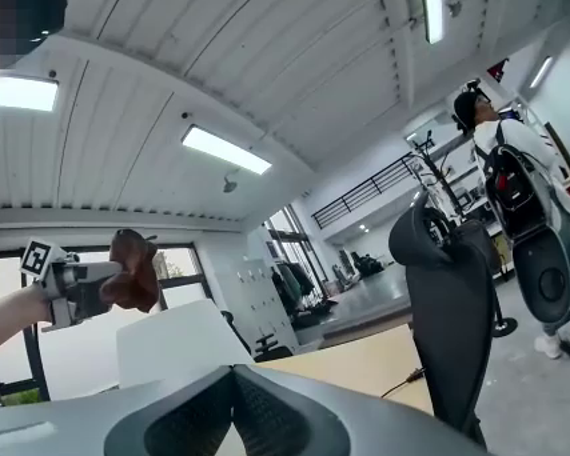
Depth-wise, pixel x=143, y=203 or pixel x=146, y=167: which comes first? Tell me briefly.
Looks like pixel x=146, y=167.

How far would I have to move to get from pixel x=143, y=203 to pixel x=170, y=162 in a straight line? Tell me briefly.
~2.5 feet

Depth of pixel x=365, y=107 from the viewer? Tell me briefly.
Estimated at 9.6 feet.

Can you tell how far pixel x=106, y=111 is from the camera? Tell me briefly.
3.8 feet or so.

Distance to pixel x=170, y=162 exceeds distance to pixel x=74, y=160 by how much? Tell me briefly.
Roughly 2.7 feet farther from the camera.

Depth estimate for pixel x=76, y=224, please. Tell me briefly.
Depth: 5.2 feet.

